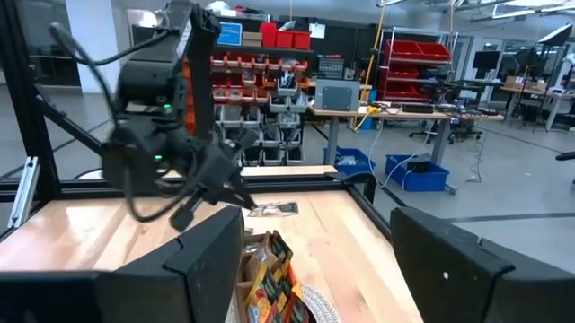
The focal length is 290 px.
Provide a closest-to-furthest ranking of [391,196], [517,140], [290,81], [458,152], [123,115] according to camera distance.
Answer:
[123,115] < [290,81] < [391,196] < [458,152] < [517,140]

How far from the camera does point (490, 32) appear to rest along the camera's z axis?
190.13 inches

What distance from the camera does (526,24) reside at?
15.683ft

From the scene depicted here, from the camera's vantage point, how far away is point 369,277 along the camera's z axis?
0.484 meters

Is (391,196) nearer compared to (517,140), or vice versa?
(391,196)

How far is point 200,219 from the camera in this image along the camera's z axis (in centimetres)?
62.9

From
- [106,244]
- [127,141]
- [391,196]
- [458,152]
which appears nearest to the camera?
[127,141]

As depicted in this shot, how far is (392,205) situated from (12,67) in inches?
92.92

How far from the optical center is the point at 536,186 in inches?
114.20

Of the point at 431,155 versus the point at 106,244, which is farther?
the point at 431,155

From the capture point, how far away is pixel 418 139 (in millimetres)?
4072

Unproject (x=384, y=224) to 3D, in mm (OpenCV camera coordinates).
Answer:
(200, 130, 608)

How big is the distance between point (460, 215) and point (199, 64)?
7.747ft

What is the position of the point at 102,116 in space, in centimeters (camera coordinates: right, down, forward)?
(-264.9, -66.1, 409.0)

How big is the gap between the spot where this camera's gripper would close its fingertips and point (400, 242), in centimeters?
3.0

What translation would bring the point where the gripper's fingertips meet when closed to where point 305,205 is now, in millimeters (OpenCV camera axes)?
(29, 84, 599)

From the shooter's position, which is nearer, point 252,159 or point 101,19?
point 252,159

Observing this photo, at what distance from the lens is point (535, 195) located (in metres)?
2.695

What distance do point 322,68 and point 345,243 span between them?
3.774 m

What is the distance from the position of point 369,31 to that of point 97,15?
4356mm

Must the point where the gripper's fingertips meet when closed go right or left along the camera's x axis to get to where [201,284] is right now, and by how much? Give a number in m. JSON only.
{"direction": "left", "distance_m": 0.031}

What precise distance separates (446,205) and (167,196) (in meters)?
2.357

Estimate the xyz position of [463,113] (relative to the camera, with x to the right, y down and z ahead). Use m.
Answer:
(1.506, -0.428, 2.507)

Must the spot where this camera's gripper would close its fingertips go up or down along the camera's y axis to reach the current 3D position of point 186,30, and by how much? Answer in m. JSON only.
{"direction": "up", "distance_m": 0.228}

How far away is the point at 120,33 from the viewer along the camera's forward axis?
4.877 meters

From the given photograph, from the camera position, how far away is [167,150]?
371 millimetres

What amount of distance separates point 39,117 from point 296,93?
5.765 ft
